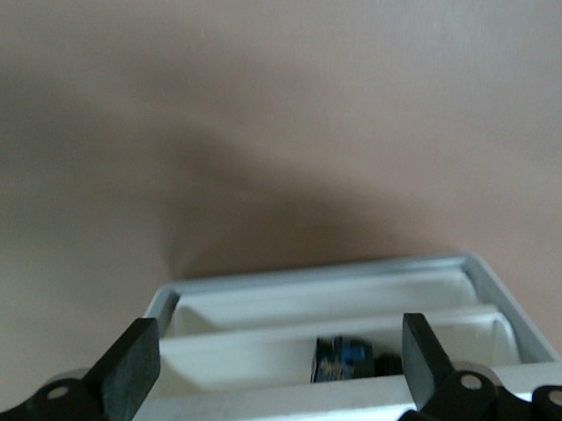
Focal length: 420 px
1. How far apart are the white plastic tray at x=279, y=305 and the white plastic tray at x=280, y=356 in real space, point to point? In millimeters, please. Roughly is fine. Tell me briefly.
64 millimetres or so.
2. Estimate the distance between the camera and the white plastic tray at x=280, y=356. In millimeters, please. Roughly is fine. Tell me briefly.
Approximately 290 millimetres.
